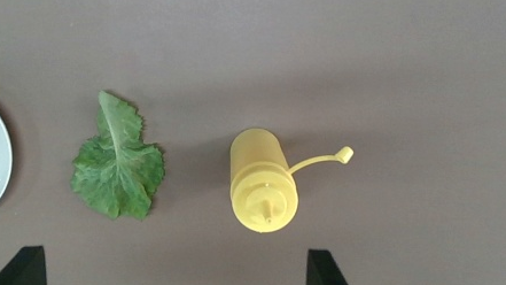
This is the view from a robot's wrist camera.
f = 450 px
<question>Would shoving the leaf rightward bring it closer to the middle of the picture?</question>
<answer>Yes</answer>
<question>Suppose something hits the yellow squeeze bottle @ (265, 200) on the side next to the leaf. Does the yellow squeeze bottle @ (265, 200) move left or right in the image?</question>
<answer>Right</answer>
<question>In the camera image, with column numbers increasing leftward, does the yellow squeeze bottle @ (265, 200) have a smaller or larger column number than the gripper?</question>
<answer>Smaller</answer>
